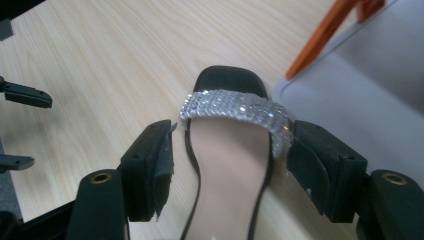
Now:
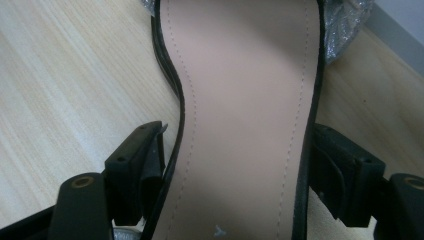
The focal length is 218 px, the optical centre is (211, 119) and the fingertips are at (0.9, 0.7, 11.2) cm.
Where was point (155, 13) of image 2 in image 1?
[187, 128]
